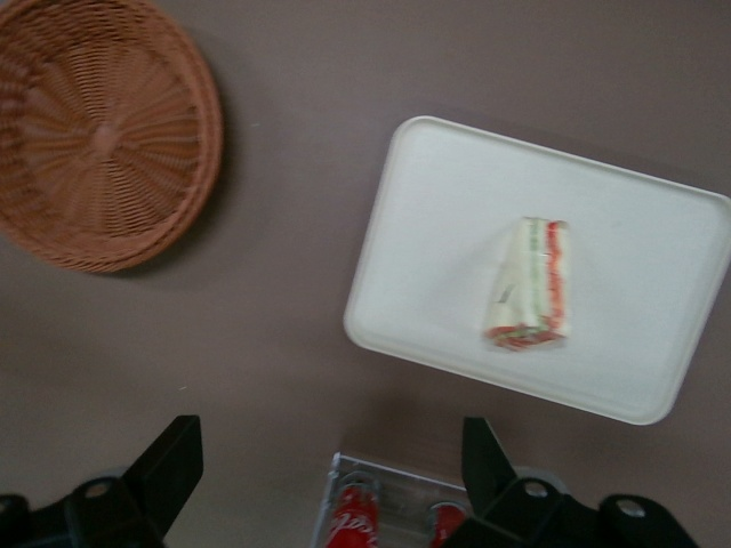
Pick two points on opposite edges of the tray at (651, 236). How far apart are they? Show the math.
Real size ~ 38.2 cm
Edge pixels: (369, 225), (706, 317)
Size in the image = sqrt((706 - 369)**2 + (317 - 225)**2) = 349 px
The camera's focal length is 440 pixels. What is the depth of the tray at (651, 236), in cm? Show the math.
Distance = focal length * real size / size in the image = 440 * 38.2 / 349 = 48.2 cm
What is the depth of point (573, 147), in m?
0.47
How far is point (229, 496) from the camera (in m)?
0.56
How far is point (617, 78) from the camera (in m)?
0.46
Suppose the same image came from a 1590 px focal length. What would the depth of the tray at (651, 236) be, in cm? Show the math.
Distance = focal length * real size / size in the image = 1590 * 38.2 / 349 = 174.0 cm
